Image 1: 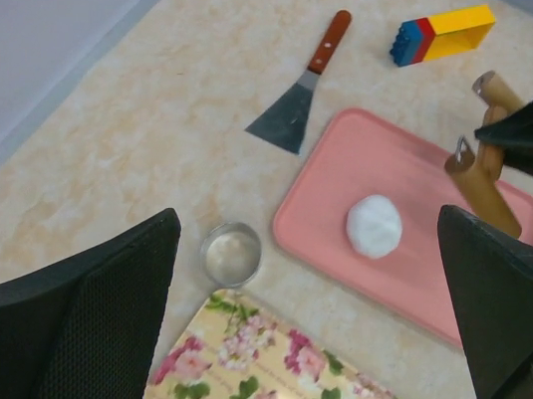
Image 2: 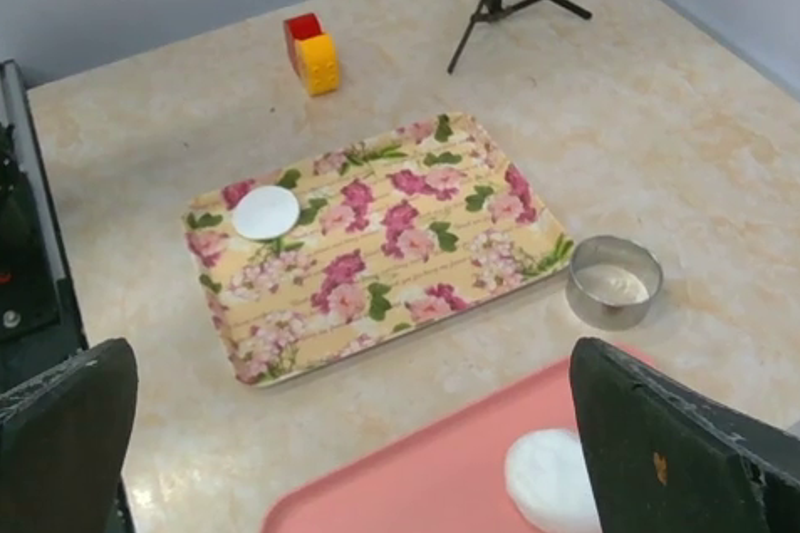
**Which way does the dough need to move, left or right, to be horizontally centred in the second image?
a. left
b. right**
a

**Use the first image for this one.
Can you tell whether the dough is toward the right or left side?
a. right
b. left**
a

